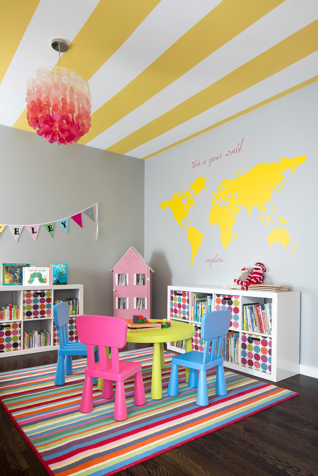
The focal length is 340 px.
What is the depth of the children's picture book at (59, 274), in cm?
453.1
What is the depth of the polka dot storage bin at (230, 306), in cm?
359.2
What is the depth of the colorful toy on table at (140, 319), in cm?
299.4
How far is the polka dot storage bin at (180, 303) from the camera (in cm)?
426.2
